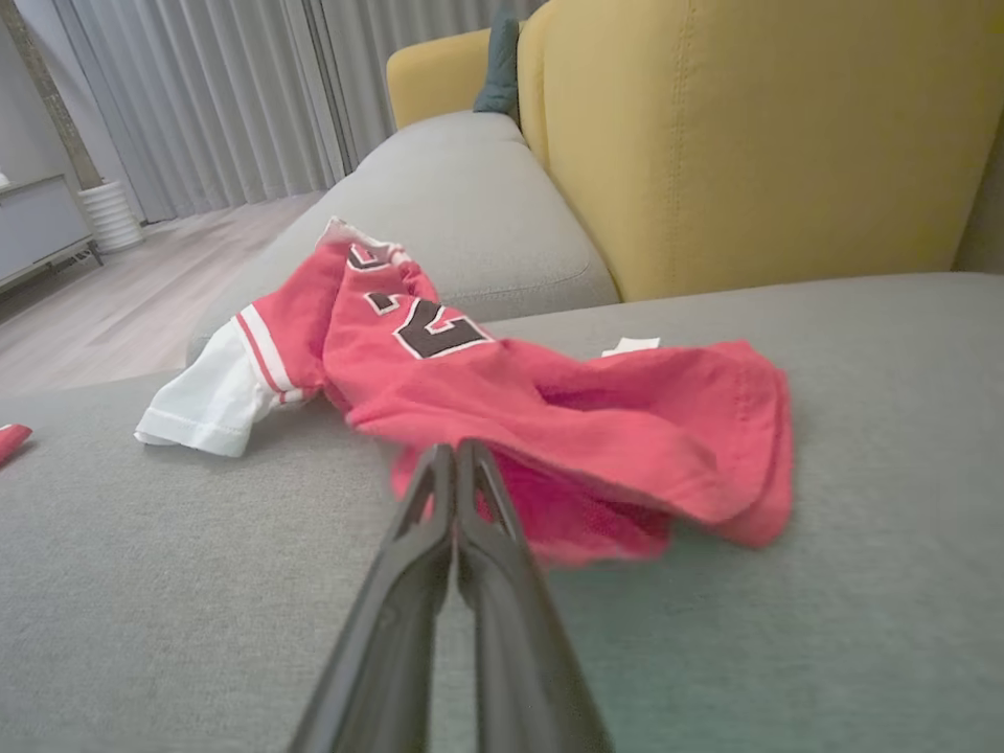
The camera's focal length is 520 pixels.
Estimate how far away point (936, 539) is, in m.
0.188
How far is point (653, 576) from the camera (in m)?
0.195
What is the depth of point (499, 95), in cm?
208.2
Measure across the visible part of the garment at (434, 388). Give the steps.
True span ≈ 31.9 cm
Endpoints: (224, 326), (789, 493)
Span in the image = sqrt((789 - 224)^2 + (493 - 326)^2) = 589 px
